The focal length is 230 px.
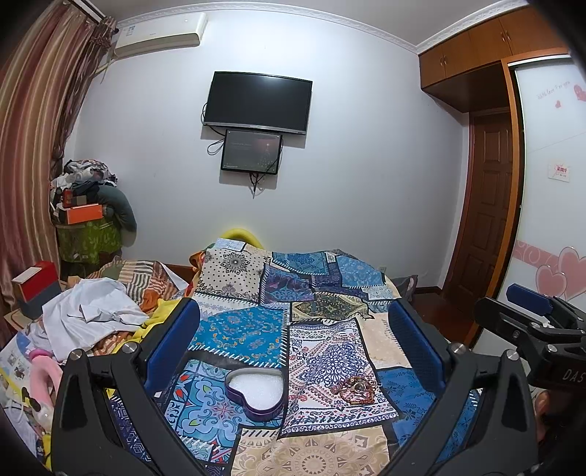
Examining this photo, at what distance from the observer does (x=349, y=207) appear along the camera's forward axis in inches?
68.27

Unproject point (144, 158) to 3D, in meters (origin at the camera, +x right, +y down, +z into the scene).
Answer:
(-1.153, -0.598, 1.382)

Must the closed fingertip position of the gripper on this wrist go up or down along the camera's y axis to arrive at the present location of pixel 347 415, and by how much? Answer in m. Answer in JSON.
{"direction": "down", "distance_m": 0.214}

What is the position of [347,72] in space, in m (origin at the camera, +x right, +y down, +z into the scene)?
(0.429, -1.333, 1.451)

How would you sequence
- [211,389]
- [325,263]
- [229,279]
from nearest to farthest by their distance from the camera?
[211,389], [229,279], [325,263]

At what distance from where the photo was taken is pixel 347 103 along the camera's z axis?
1.52 m

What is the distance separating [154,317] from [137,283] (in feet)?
1.50

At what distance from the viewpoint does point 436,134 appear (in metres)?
1.69

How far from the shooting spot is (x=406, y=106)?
1.59 metres

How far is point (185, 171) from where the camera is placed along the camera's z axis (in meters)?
1.47

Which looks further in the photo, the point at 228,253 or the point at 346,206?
the point at 346,206

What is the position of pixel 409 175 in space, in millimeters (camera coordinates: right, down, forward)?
(1007, -529, 1746)

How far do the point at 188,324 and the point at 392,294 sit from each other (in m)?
0.87

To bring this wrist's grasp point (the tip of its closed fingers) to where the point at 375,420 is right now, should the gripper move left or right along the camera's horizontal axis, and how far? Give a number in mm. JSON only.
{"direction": "right", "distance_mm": 109}

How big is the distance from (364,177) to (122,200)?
6.086ft

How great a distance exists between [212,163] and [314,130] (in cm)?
78.6

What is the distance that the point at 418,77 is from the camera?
1528 millimetres

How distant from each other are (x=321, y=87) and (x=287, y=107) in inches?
14.03

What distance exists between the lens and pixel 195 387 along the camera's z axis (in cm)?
28.9

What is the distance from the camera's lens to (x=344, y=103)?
4.975 ft

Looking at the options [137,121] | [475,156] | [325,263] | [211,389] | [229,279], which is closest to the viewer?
[211,389]

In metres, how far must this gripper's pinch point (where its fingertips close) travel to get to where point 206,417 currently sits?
0.29

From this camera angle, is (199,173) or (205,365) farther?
(199,173)

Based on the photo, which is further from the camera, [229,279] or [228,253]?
[228,253]

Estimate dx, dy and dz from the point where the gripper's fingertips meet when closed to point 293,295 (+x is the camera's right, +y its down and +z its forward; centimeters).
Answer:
(-0.3, 17.9, 66.2)

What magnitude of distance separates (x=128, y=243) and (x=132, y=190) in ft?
1.45

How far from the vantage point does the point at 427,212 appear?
1.87 meters
